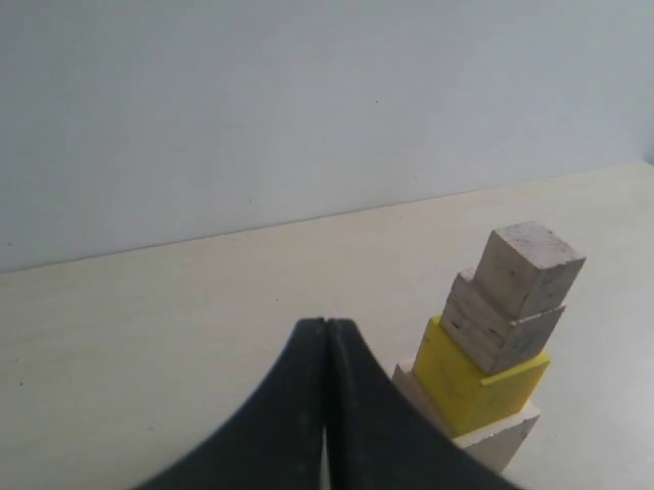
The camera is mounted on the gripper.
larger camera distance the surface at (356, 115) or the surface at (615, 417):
The surface at (356, 115)
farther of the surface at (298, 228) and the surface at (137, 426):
The surface at (298, 228)
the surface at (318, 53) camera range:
53.1 cm
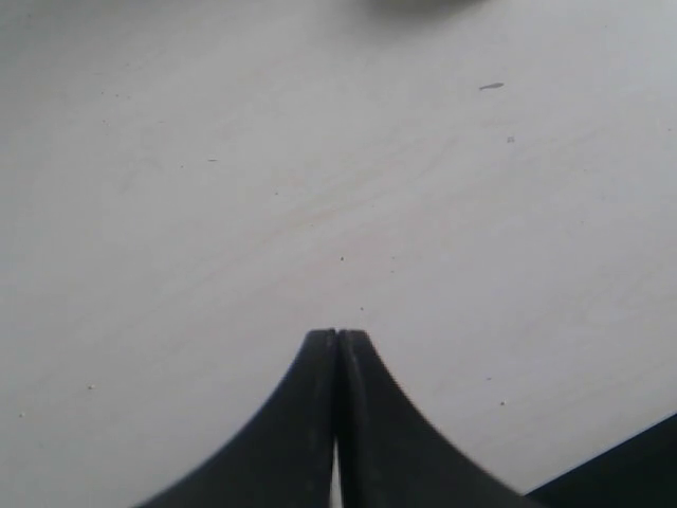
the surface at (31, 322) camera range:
29.2 cm
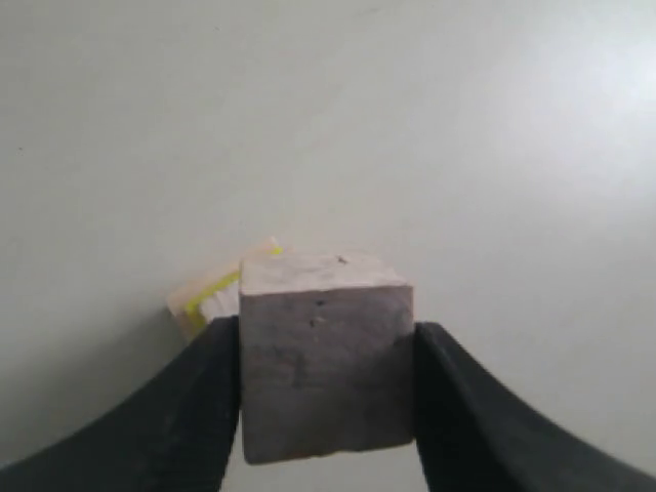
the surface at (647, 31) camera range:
58.5 cm
